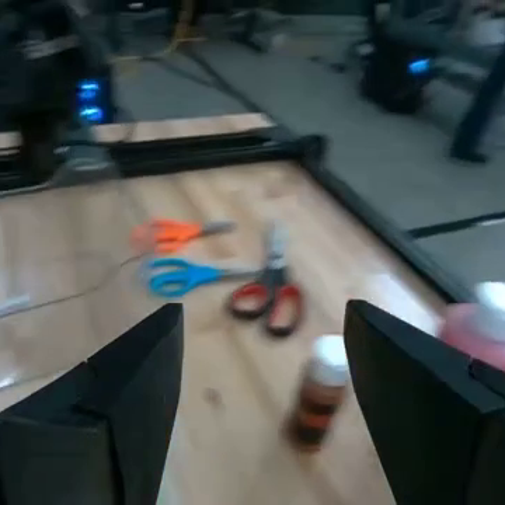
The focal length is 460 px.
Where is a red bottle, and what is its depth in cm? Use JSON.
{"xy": [491, 334], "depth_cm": 25.3}
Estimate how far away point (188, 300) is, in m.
0.458
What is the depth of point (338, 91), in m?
3.770
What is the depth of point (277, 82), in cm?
382.4
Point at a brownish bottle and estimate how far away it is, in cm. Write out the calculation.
Position in the image: (317, 393)
Edges: (300, 385), (344, 398)
Span in the image = √((344 − 300)² + (398 − 385)²) = 46 px
True span ≈ 3.0 cm
Distance = focal length × true span / span in the image = 460 × 3.0 / 46 = 30.0 cm
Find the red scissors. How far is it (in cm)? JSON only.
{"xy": [267, 298], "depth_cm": 45.9}
